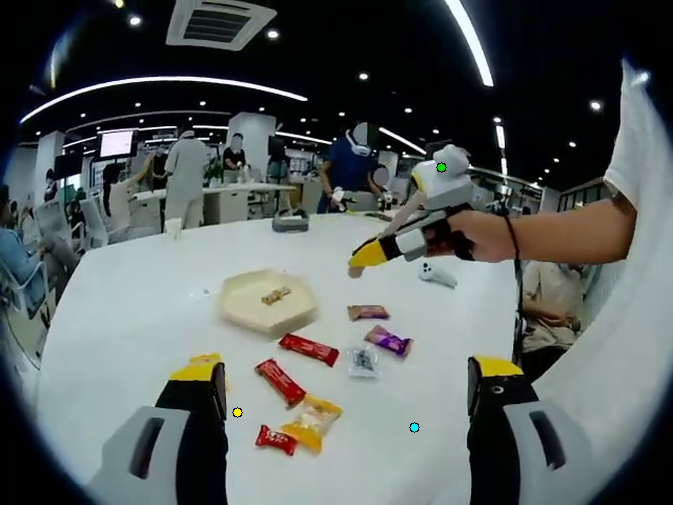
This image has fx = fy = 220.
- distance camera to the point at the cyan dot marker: 21.9 cm
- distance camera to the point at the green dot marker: 23.2 cm
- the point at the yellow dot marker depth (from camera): 20.8 cm
